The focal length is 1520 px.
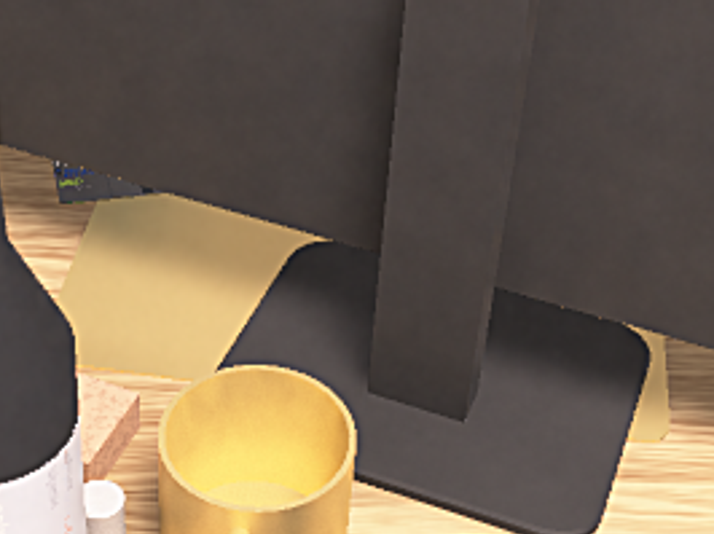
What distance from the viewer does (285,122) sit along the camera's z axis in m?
0.770

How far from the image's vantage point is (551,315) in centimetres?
88.6

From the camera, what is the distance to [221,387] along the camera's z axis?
0.735 m

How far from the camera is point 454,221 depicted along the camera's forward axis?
0.736m

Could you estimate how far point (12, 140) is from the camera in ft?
2.777

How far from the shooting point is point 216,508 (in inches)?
26.38

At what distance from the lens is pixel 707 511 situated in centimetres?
79.6
